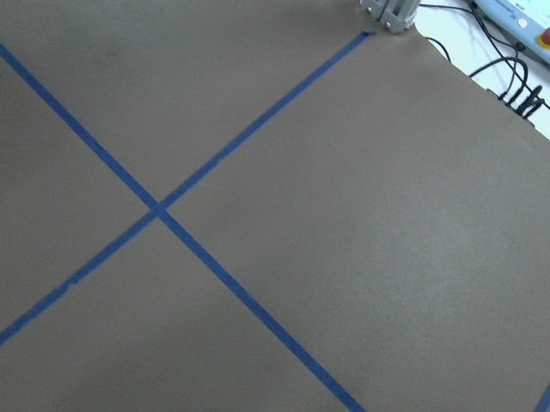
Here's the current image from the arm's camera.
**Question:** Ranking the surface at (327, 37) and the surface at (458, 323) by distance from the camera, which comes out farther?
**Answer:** surface at (327, 37)

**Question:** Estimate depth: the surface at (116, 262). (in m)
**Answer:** 0.369

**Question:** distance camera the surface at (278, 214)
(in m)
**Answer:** 0.409

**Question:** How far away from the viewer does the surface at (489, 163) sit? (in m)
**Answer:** 0.467

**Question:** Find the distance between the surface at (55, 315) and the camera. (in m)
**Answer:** 0.346

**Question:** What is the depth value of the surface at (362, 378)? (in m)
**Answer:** 0.361

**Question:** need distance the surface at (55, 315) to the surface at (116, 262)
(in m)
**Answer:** 0.066

